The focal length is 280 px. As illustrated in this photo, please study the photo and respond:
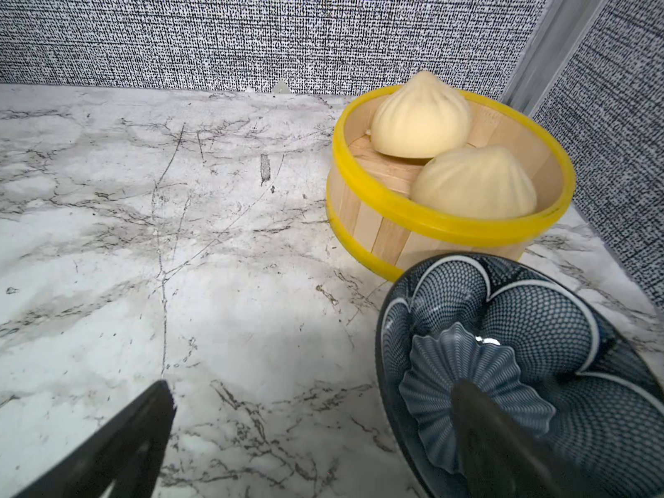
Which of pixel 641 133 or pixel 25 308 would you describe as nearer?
pixel 25 308

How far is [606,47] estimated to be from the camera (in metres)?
0.340

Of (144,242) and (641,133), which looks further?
(641,133)

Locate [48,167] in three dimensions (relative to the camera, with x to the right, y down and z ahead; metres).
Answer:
(-0.274, -0.073, 0.245)

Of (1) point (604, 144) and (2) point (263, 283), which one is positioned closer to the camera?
(2) point (263, 283)

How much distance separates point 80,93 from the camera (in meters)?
0.328

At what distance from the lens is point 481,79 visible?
1.185 ft

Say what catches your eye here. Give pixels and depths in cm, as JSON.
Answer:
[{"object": "steamer basket", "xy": [375, 225], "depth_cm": 18.2}, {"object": "dark blue patterned dish", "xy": [547, 327], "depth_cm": 14.3}]

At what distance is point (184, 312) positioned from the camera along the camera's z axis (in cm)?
17.8

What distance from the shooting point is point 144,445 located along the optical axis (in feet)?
0.259

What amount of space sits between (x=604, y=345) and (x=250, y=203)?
0.235m

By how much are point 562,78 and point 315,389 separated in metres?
0.449

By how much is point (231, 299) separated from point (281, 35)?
304 millimetres

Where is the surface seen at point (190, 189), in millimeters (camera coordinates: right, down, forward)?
(-131, -51, 246)

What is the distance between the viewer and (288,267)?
207 millimetres

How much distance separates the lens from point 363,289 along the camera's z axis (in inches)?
7.99

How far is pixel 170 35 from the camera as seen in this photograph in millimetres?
320

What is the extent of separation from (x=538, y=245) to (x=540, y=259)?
0.60 inches
